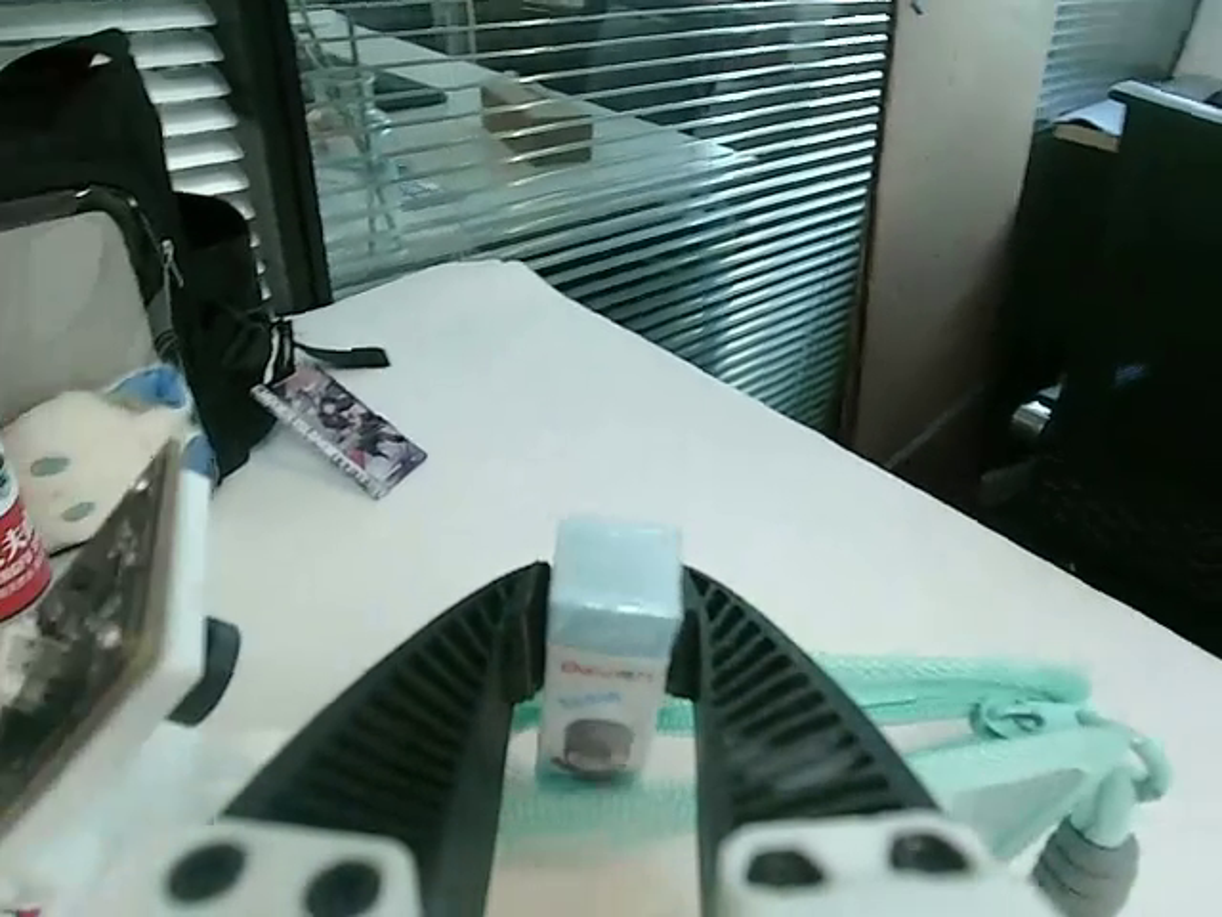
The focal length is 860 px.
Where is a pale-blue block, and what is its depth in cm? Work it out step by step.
Location: (613, 560)
Opposite edges: (547, 642), (669, 655)
Apparent span = sqrt((669 - 547)^2 + (655 - 642)^2) = 123 px
True span ≈ 1.8 cm
Distance from the camera = focal length * true span / apparent span = 860 * 1.8 / 123 = 12.6 cm
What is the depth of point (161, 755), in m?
0.36
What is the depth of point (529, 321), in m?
0.68
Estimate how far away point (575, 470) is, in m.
0.54
